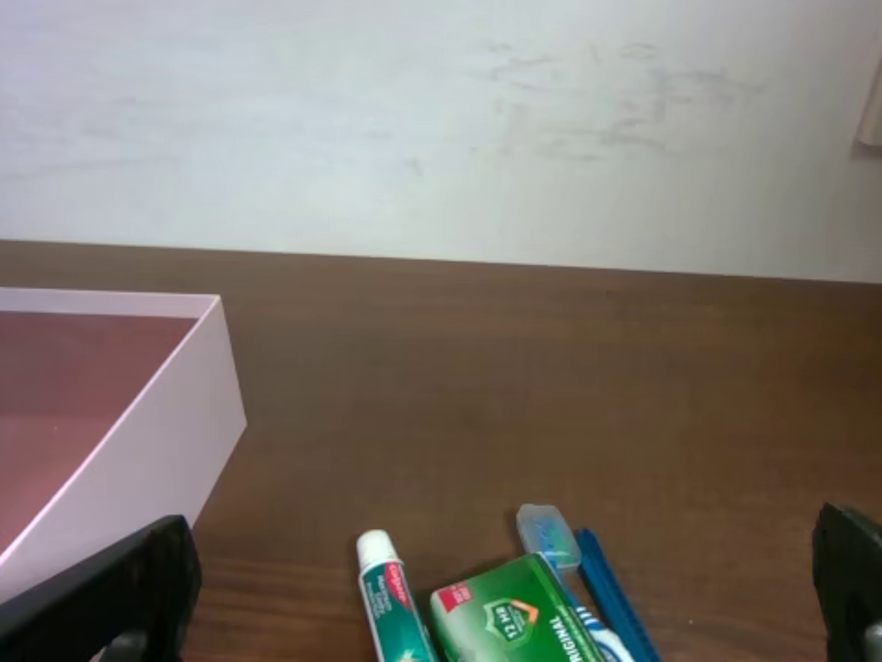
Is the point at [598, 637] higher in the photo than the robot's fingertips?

no

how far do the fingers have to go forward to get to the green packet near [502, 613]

0.100 metres

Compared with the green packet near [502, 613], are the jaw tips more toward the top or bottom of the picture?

top

